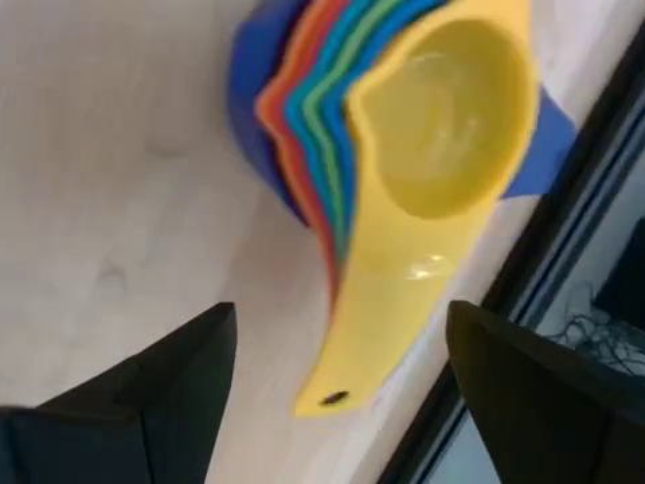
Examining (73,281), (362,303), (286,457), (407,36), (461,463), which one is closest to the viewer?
(407,36)

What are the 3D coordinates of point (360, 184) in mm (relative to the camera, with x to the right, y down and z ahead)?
(9, -13, 102)

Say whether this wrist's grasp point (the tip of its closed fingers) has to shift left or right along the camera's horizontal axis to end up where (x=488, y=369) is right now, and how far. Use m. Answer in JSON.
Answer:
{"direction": "right", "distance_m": 0.028}

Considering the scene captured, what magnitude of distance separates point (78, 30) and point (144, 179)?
4.9 cm

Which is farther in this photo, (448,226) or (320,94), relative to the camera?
(448,226)

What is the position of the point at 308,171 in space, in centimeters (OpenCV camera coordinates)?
(-0.4, -1.7, 10.4)

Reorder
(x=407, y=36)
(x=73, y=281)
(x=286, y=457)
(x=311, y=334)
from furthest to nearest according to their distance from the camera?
1. (x=286, y=457)
2. (x=311, y=334)
3. (x=73, y=281)
4. (x=407, y=36)

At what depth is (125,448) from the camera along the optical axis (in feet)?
0.172

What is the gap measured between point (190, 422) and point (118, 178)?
10.0 cm

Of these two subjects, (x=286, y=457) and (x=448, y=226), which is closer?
(x=448, y=226)

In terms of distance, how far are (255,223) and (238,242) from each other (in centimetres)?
1.0

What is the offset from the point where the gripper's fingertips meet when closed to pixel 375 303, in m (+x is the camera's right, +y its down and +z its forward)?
(0.010, -0.002, 0.013)

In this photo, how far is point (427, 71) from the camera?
11.0 centimetres

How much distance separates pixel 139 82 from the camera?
0.448ft

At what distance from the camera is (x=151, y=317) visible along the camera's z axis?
0.559 feet

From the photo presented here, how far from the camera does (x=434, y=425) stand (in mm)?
273

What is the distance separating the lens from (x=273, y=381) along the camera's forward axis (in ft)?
0.701

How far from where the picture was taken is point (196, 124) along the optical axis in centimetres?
15.0

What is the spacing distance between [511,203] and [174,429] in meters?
0.221

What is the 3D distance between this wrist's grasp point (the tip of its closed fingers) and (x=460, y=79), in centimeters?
6.8

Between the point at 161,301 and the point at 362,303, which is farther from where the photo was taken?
the point at 161,301

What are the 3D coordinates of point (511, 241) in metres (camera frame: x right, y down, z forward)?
(0.107, 0.000, 0.254)

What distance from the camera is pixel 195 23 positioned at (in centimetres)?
13.7

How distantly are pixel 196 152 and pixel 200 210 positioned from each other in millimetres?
22

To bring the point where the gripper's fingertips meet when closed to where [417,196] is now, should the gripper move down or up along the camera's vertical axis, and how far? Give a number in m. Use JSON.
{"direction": "up", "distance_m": 0.031}

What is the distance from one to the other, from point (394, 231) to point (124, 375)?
0.072 metres

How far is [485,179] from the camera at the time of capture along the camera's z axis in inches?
4.83
